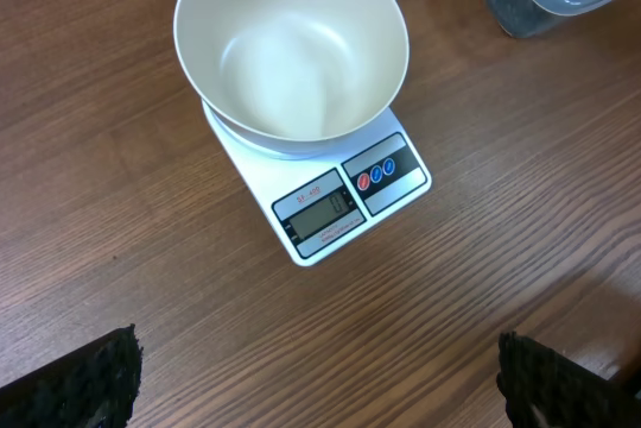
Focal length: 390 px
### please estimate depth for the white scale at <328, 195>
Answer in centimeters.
33.8 cm

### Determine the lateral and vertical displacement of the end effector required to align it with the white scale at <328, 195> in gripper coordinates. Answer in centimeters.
0.1 cm to the right, 6.2 cm down

